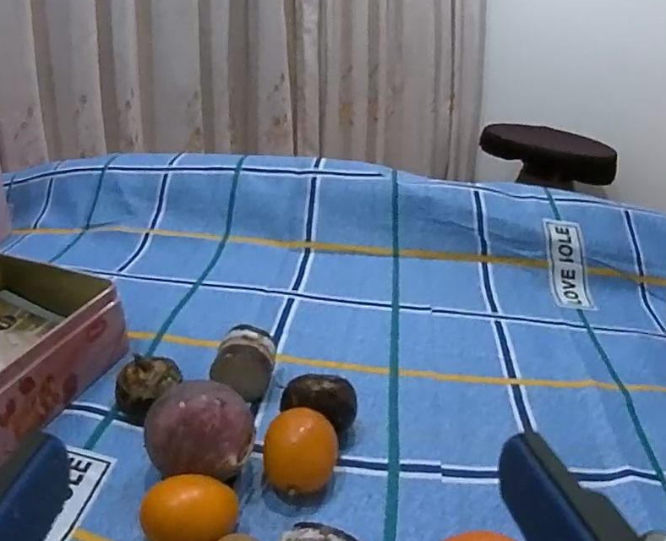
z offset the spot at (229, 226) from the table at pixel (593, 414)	21.1cm
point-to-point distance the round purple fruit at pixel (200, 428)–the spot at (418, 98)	216.4cm
